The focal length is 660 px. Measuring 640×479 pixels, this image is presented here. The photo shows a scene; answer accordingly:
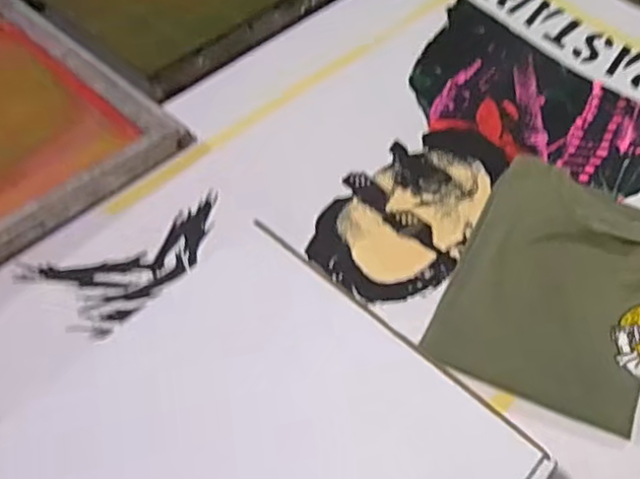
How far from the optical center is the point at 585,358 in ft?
2.051

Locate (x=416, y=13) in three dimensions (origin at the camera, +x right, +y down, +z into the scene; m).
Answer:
(0.156, -0.368, 1.024)

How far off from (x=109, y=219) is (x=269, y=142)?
21.6 cm

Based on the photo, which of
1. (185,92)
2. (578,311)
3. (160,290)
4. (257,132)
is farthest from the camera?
(185,92)

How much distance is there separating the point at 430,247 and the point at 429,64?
314mm

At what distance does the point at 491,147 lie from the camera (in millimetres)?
862

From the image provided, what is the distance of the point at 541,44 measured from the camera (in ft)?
3.152

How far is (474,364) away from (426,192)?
26.7 centimetres

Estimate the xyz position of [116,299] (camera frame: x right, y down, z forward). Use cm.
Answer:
(-22.5, 6.4, 81.5)

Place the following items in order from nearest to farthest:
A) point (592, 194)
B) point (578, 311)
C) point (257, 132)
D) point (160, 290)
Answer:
point (578, 311)
point (592, 194)
point (160, 290)
point (257, 132)

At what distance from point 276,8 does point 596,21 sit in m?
0.530

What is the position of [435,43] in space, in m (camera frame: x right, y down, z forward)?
(0.178, -0.304, 0.973)

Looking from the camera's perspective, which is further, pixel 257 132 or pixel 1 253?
pixel 257 132

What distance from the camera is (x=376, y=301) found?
2.506 feet

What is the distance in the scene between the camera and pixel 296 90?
0.959m

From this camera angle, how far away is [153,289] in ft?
2.695

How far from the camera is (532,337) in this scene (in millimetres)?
641

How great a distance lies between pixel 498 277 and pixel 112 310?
1.437ft

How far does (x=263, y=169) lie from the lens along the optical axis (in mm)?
876

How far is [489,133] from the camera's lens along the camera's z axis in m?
0.876

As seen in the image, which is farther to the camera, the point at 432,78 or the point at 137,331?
the point at 432,78

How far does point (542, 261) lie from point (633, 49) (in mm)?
485

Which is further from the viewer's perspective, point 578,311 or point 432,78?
point 432,78
